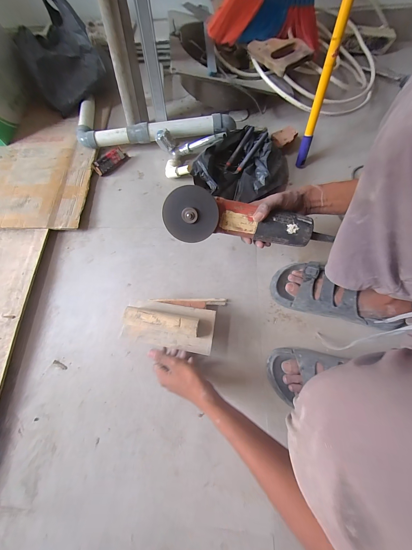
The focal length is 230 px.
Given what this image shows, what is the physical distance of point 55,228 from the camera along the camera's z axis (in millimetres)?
588

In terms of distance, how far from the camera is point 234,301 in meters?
0.563

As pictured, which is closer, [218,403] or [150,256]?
[218,403]

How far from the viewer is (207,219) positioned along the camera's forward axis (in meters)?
0.409

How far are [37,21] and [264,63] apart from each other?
81.0cm

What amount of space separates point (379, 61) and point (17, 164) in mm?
1289

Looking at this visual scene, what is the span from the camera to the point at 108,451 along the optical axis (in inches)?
18.80

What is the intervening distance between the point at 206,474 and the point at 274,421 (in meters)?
0.163

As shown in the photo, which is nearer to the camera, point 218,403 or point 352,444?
point 352,444

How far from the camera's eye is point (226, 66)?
0.636 metres

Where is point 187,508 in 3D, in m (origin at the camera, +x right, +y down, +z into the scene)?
(-0.036, 0.424, 0.454)

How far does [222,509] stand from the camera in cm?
45.5

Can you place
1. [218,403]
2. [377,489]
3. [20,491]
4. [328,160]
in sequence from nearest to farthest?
1. [377,489]
2. [218,403]
3. [20,491]
4. [328,160]

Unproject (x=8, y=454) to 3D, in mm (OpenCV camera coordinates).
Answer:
(-400, 359, 470)

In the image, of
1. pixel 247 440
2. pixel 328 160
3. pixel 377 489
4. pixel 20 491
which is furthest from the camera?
pixel 328 160

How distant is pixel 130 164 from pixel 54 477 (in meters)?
0.773

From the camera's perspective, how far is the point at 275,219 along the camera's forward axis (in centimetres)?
41.3

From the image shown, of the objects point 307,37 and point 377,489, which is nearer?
point 377,489

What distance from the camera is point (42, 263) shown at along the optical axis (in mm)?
586

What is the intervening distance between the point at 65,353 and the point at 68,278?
18.3 centimetres

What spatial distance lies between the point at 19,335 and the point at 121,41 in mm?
736

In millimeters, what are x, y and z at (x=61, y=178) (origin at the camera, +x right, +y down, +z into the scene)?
(-425, -287, 629)

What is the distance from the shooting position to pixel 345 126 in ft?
2.357
